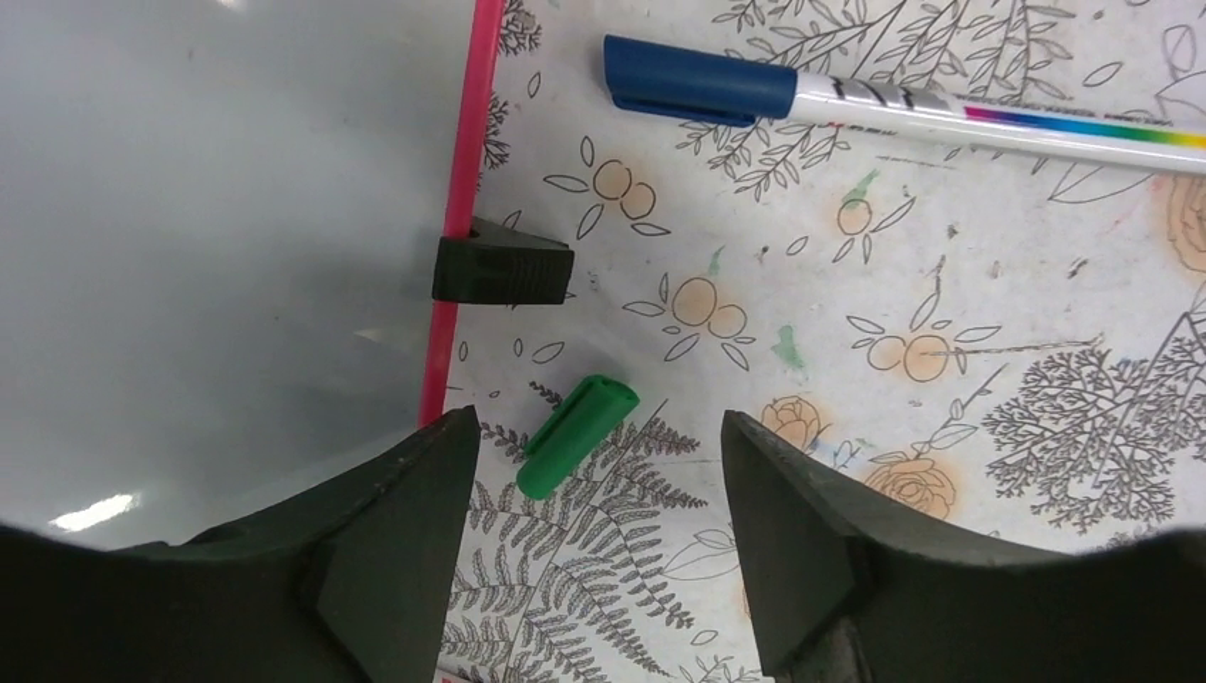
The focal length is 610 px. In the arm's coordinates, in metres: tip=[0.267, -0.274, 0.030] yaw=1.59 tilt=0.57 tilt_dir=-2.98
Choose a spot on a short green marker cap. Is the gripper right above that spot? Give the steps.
Short green marker cap: pixel (600, 401)
Spot straight below the gripper: (601, 409)
Offset right in the image ≈ 0.000 m
Offset up in the image ≈ 0.002 m
Image right, in the arm's axes = (cos(yaw), sin(yaw)) = (cos(1.59), sin(1.59)) = (-0.019, 1.000)
Image up, in the arm's axes = (-sin(yaw), cos(yaw)) = (-1.000, -0.019)
Move = offset right · image right + offset up · image up = 0.000 · (-0.019, 1.000) + 0.002 · (-1.000, -0.019) = (-0.002, 0.000) m
Target = tip + move = (0.267, -0.274) + (-0.002, 0.000) = (0.265, -0.274) m
Length of the move = √((-0.002)² + 0.000²) = 0.002 m
Lined up (within 0.02 m)? 0.002 < 0.02, so yes
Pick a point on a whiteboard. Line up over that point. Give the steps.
Whiteboard: pixel (228, 128)
Spot straight below the gripper: (601, 409)
Offset right in the image ≈ -0.057 m
Offset up in the image ≈ 0.067 m
Image right, in the arm's axes = (cos(yaw), sin(yaw)) = (cos(1.59), sin(1.59)) = (-0.019, 1.000)
Image up, in the arm's axes = (-sin(yaw), cos(yaw)) = (-1.000, -0.019)
Move = offset right · image right + offset up · image up = -0.057 · (-0.019, 1.000) + 0.067 · (-1.000, -0.019) = (-0.066, -0.058) m
Target = tip + move = (0.267, -0.274) + (-0.066, -0.058) = (0.201, -0.332) m
Length of the move = √((-0.066)² + (-0.058)²) = 0.088 m
Already lined up (within 0.02 m)? 0.088 ≥ 0.02, so no
